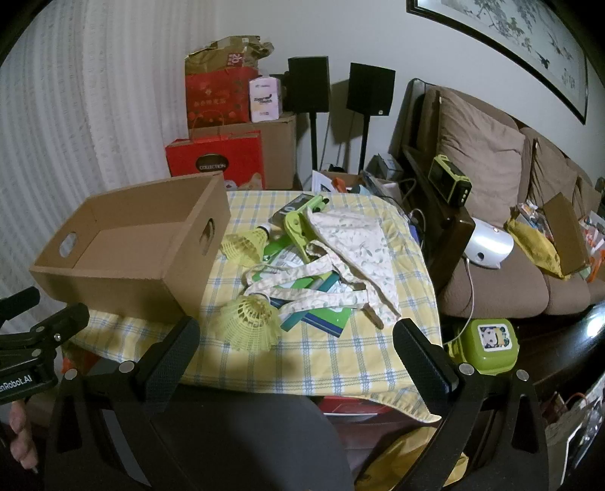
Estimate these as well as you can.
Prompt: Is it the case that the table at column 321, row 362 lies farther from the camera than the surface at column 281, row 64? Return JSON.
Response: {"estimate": false}

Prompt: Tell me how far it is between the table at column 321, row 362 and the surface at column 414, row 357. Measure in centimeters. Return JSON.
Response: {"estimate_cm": 17}

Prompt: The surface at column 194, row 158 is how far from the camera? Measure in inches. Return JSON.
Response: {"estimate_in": 26}

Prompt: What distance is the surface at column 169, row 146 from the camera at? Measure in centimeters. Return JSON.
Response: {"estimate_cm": 64}

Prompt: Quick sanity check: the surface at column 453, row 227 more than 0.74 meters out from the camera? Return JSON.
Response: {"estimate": false}

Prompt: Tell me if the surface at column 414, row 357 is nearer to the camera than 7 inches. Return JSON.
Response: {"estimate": true}

